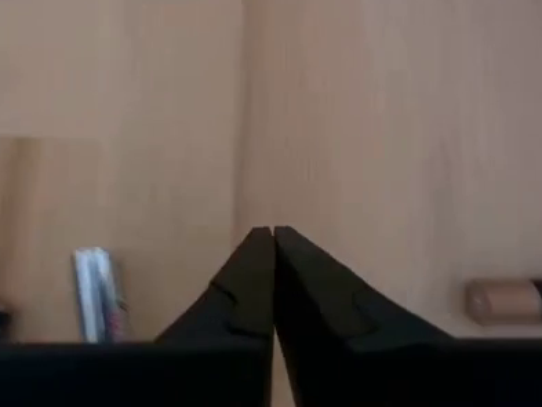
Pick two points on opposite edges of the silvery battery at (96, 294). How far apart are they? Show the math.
Actual span ≈ 1.3 cm
Opposite edges: (77, 297), (121, 292)
Span in pixels = √((121 - 77)² + (297 - 292)²) = 44 px
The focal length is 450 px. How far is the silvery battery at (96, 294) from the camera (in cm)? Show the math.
Distance from the camera = focal length · actual span / span in pixels = 450 · 1.3 / 44 = 13.3 cm
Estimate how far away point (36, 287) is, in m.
0.145
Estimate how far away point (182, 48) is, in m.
0.164
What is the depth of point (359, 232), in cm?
14.9
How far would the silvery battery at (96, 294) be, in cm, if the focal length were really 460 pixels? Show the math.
Distance from the camera = focal length · actual span / span in pixels = 460 · 1.3 / 44 = 13.6 cm
